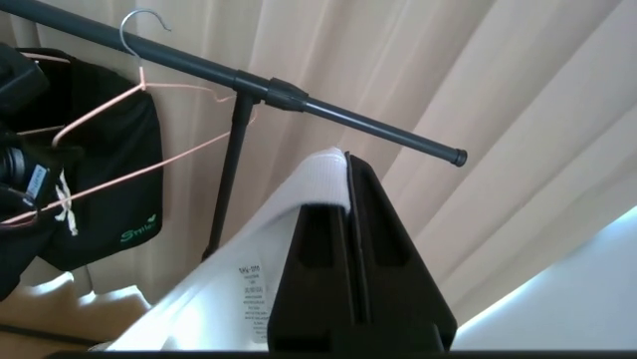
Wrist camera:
Point column 516, row 234 is at a depth of 0.935 m.
From where the picture was taken, point column 104, row 190 is about 0.626 m away.
Point column 33, row 307 sits deeper in the scene than point column 360, row 22, by 0.573 m.
Point column 613, row 282 is at a depth of 0.825 m.
The straight-line distance between point column 104, row 190 and point column 516, row 234 is 1.046 m.
